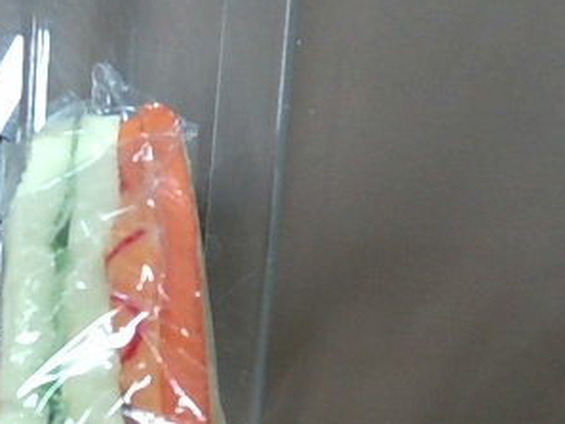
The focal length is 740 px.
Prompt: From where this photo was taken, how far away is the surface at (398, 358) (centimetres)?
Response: 39.1 centimetres

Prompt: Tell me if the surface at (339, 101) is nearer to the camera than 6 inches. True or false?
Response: False

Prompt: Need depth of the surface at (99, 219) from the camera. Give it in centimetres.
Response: 17.8 centimetres

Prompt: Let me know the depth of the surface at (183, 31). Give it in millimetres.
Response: 365 millimetres

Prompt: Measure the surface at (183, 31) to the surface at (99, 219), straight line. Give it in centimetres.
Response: 20.8 centimetres

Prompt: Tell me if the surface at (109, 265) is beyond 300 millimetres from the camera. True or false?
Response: False

